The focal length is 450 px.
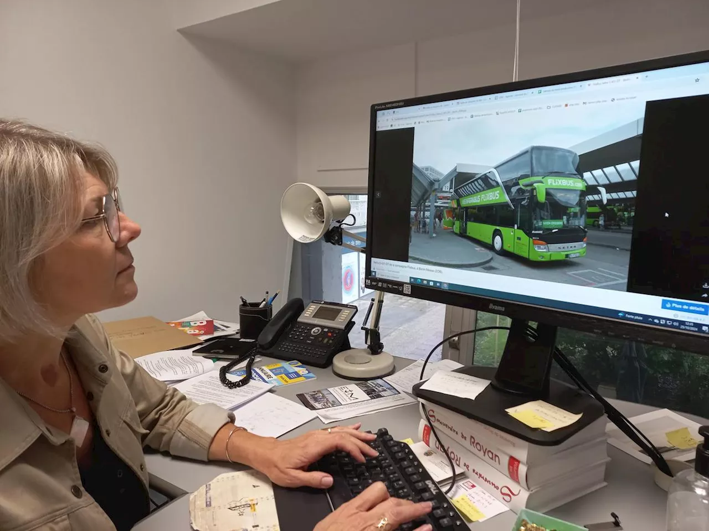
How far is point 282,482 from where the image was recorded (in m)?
0.76

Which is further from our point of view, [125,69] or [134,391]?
[125,69]

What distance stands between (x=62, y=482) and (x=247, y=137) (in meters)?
2.08

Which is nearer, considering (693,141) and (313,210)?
(693,141)

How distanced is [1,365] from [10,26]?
4.86 ft

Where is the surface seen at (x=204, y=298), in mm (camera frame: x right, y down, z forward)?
(-787, 173, 2369)

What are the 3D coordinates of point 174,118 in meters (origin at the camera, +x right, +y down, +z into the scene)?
(-0.85, -0.69, 2.13)

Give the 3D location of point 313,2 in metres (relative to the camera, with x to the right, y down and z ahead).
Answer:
(-0.16, -1.05, 1.80)

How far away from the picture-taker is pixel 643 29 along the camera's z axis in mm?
1660

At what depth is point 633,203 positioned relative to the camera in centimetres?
70

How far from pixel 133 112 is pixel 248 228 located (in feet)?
2.74

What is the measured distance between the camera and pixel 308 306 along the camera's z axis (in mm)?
1511

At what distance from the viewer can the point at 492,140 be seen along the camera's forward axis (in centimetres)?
87

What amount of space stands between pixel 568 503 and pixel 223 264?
81.3 inches

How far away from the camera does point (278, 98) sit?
2.64m

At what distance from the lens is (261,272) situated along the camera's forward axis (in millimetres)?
2682

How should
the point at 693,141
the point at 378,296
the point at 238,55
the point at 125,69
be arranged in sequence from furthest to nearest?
the point at 238,55
the point at 125,69
the point at 378,296
the point at 693,141

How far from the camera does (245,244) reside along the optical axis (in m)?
2.56

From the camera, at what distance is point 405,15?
1.92 meters

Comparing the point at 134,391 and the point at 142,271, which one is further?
the point at 142,271

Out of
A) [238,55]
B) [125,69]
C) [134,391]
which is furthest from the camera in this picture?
[238,55]

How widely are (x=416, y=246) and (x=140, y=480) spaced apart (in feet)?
2.36

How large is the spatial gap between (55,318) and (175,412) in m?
0.34
